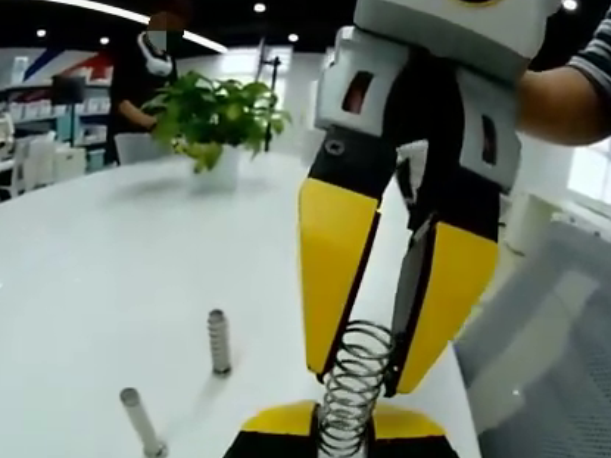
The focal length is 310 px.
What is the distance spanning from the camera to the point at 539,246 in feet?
0.761

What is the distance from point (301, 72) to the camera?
4.327 metres

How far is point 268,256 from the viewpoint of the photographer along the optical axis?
1.469 ft

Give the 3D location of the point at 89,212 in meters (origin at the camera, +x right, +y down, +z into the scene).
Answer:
(-0.500, -0.049, 0.591)

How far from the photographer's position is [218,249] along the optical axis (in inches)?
18.02

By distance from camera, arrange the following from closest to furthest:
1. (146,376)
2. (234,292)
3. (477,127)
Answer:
1. (477,127)
2. (146,376)
3. (234,292)

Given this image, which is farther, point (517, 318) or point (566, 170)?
point (566, 170)

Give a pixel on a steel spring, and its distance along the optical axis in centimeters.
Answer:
[354,386], 7.3 centimeters

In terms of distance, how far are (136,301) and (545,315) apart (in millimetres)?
414

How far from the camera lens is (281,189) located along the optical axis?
915mm

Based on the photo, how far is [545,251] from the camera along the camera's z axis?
0.226 meters

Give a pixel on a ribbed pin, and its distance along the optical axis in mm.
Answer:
(218, 342), 213 mm

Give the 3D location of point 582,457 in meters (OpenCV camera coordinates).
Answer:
(0.182, 0.152, 0.101)

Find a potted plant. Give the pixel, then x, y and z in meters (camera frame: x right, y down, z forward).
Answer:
(218, 114), at (-0.229, -0.296, 0.747)

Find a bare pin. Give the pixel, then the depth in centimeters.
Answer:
(143, 424), 13.1 centimeters

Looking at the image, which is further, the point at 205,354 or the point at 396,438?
the point at 205,354

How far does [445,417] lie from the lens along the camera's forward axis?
188mm

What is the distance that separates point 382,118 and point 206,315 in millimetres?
268

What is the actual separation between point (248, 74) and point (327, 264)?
5.392m

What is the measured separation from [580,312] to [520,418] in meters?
0.107

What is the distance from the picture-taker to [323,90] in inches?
3.93
